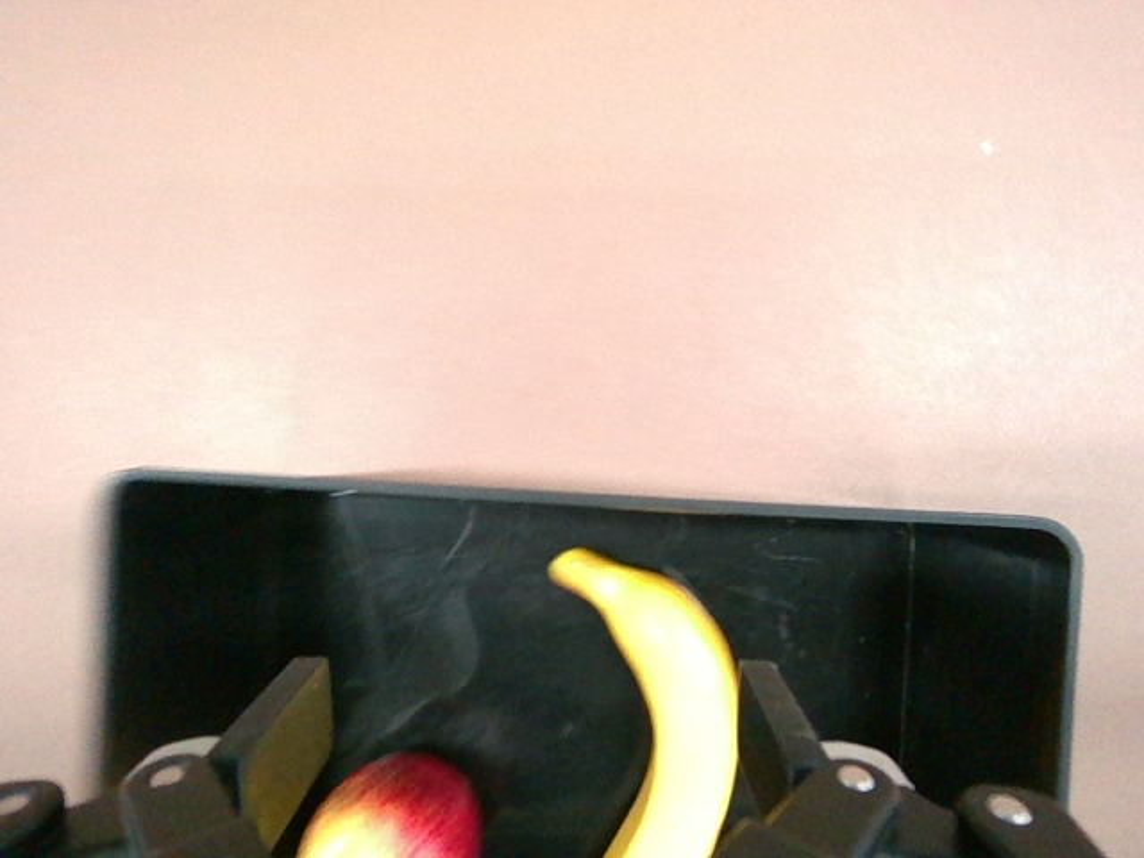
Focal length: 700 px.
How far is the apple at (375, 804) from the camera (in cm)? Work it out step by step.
Actual size ≈ 6.6 cm
Edge pixels: (320, 804), (478, 804)
Size in the image = 478 - 320 = 158 px
Distance from the camera = focal length * actual size / size in the image = 700 * 6.6 / 158 = 29.2 cm
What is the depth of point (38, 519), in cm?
34.1
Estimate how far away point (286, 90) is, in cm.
33.1
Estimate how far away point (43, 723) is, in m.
0.34
